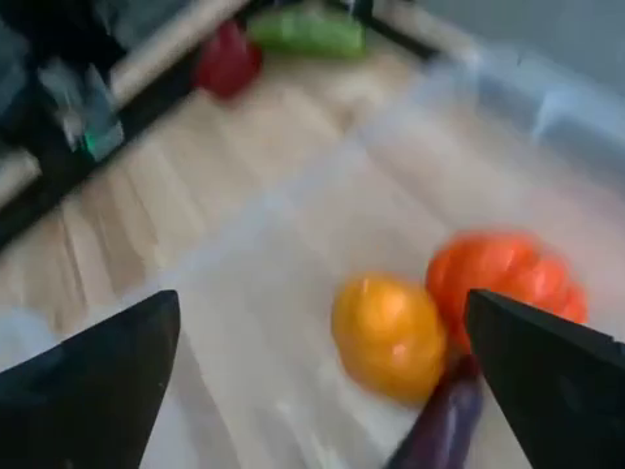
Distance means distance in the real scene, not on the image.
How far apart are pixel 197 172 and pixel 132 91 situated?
0.681 ft

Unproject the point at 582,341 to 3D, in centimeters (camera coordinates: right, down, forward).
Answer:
(4.8, 1.9, 7.8)

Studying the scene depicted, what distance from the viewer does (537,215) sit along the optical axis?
0.300 m

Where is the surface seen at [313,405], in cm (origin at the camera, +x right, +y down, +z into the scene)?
(0.0, 11.9, 29.6)

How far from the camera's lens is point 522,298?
8.28 inches

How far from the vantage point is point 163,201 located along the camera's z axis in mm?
457

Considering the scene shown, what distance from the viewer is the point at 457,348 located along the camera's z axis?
0.248 m

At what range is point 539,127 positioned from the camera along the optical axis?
32.8 cm

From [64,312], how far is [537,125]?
0.475 meters

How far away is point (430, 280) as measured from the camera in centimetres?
23.9

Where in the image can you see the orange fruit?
(389,338)

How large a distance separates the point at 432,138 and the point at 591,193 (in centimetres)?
12.3

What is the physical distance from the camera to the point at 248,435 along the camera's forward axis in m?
0.302

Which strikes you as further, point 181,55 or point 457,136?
point 181,55

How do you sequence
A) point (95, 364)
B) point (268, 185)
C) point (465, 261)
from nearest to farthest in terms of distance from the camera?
point (95, 364), point (465, 261), point (268, 185)

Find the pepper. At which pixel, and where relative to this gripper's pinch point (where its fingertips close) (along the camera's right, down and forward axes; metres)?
[504, 279], offset (0.090, 0.003, 0.105)

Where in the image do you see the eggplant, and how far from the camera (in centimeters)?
(445, 417), 23.7 centimeters

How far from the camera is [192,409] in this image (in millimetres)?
328

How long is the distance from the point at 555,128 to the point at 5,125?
0.531 metres

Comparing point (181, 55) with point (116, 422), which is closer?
point (116, 422)
